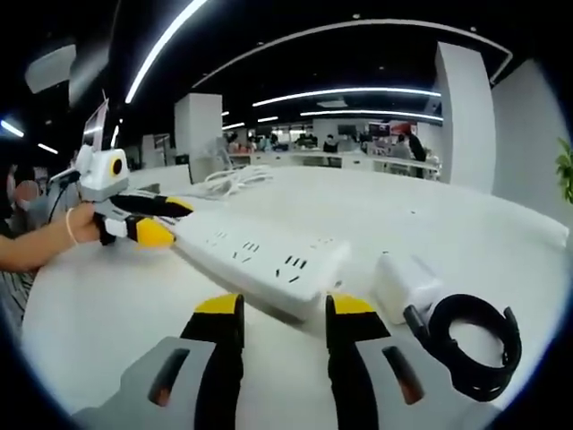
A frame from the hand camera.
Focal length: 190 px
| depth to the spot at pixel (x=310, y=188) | 495 millimeters |
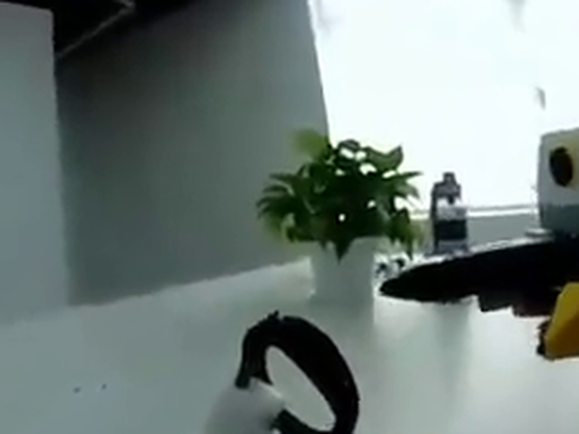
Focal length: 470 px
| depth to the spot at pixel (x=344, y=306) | 926 millimeters |
